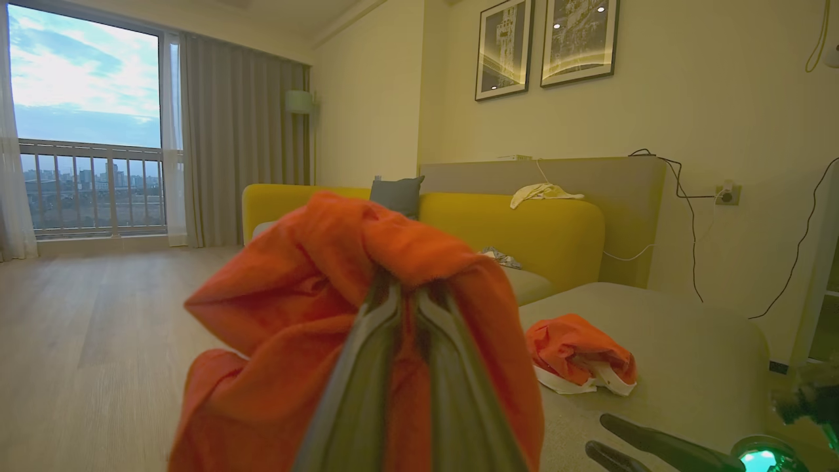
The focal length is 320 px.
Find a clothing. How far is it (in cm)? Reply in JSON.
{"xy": [581, 361], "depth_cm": 49.0}
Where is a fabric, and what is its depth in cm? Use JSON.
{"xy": [246, 138], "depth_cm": 340.3}
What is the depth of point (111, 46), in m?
2.72
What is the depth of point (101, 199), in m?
2.85
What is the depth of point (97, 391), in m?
0.98
